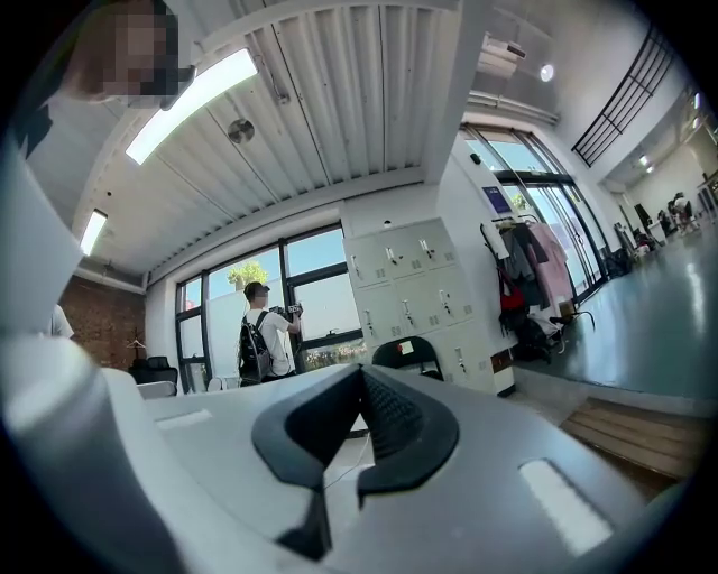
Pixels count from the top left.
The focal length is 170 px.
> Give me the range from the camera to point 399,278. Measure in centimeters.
126.2 cm.
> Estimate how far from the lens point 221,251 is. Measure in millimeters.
2060 mm.
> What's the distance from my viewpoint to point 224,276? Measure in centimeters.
231.9 cm.
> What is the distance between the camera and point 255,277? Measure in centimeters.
224.8 cm.
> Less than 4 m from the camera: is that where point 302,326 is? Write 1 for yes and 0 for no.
1
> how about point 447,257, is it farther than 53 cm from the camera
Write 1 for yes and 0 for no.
1
